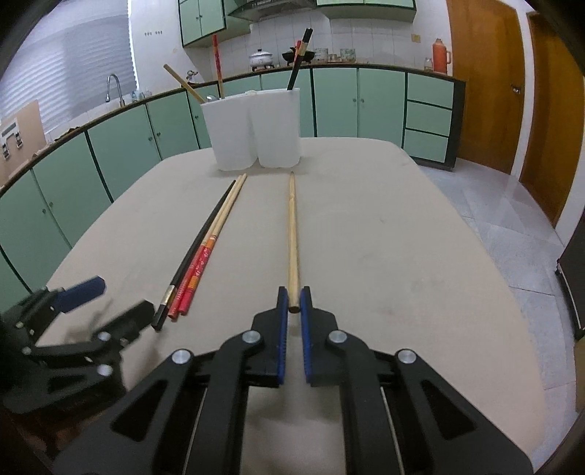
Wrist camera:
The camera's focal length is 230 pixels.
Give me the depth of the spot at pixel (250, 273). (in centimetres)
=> Roughly 17.8 cm from the viewpoint.
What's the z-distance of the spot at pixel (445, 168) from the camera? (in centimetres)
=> Around 145.5 cm.
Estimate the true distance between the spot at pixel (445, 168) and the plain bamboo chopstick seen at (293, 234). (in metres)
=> 1.852 m or so.
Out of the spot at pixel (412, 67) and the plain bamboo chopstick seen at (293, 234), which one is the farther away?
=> The spot at pixel (412, 67) is further away.
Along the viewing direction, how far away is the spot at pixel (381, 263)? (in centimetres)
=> Depth: 17.4 cm.
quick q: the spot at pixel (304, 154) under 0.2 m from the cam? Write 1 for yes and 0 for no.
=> 0
